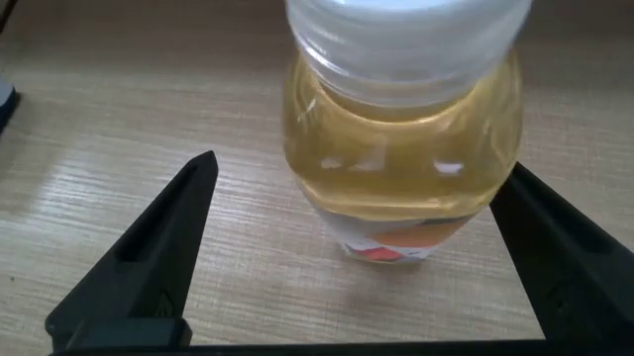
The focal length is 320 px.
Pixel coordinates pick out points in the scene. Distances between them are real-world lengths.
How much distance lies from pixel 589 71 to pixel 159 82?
1.118 feet

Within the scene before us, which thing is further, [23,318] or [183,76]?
[183,76]

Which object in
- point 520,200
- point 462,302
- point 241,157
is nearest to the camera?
point 520,200

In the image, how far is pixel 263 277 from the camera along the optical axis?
20.9 centimetres

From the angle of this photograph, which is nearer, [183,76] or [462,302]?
[462,302]

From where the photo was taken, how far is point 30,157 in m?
0.268

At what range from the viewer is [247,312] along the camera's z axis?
0.202m

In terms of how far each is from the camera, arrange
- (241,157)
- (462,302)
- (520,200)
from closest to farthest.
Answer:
(520,200) < (462,302) < (241,157)

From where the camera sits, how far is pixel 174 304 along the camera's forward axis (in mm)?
82

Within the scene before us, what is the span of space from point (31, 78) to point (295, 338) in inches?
13.23

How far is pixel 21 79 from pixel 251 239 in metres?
0.282

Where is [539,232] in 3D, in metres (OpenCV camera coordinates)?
(0.057, 0.015, 0.083)

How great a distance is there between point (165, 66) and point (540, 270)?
308 mm

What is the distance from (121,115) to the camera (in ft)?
0.897

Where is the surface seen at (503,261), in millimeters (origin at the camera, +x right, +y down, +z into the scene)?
(113, 52, 196)

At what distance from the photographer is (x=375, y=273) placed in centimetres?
20.2

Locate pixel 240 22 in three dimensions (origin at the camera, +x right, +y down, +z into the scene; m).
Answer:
(-0.072, -0.144, 0.301)

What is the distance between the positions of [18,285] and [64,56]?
0.212 meters

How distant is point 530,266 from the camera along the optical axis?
0.286ft

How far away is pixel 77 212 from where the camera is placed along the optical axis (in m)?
0.242

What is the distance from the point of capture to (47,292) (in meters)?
0.222

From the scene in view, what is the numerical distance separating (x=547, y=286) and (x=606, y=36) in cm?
27.2

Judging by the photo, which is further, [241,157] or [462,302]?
[241,157]
